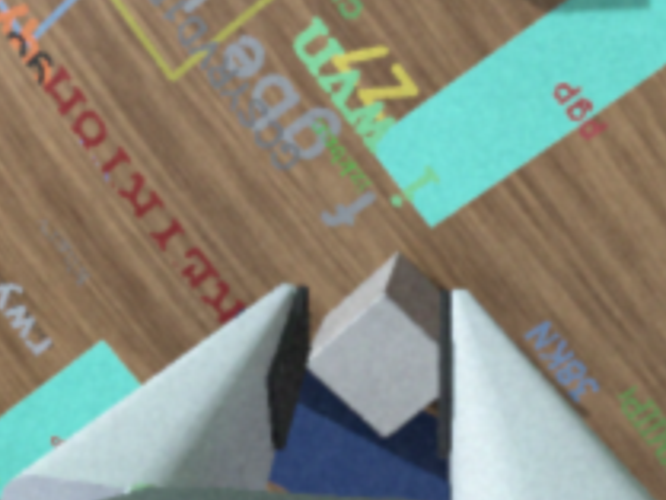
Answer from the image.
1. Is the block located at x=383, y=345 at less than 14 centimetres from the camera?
Nope.
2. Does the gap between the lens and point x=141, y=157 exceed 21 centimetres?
Yep.
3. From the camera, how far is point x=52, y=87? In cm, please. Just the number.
32.9
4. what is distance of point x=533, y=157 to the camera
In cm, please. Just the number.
29.7
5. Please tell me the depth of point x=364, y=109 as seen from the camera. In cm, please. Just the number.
30.4
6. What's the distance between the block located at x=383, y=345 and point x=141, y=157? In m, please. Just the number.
0.129
